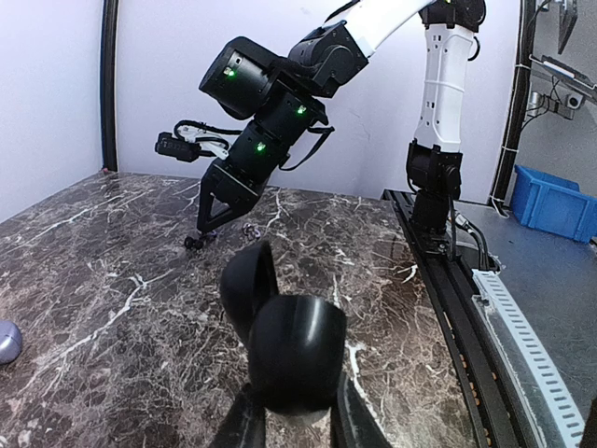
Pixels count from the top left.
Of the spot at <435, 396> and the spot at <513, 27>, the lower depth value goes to the spot at <435, 396>.
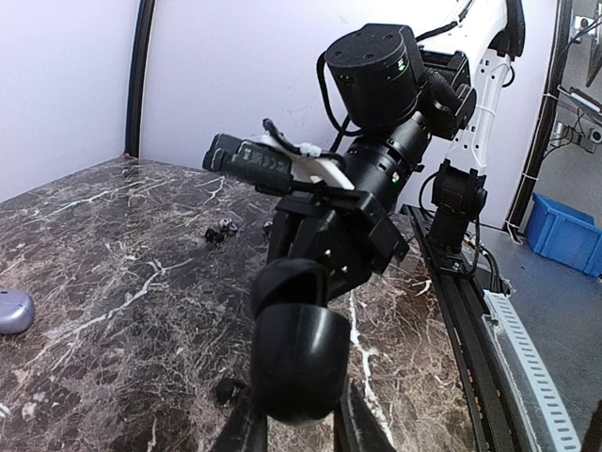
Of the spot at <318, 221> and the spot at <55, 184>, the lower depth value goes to the spot at <318, 221>.
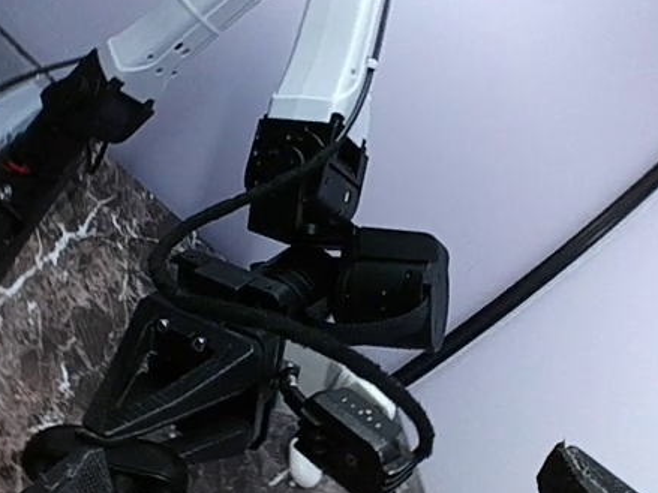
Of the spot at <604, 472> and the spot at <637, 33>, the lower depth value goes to the spot at <604, 472>.
